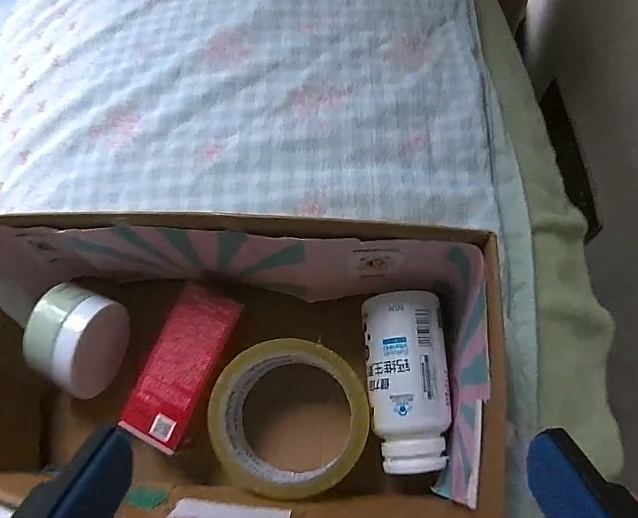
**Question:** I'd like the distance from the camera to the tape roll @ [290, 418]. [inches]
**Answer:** 11.5 in

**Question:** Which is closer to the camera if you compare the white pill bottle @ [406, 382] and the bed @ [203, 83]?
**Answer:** the white pill bottle

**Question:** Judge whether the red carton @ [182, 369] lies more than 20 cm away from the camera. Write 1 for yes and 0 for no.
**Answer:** 1

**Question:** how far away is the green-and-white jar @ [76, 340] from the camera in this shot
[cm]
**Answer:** 25.1 cm

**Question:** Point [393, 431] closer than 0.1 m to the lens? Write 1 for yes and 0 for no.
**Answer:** 0

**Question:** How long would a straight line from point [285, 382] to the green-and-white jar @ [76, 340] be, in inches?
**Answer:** 5.4 in

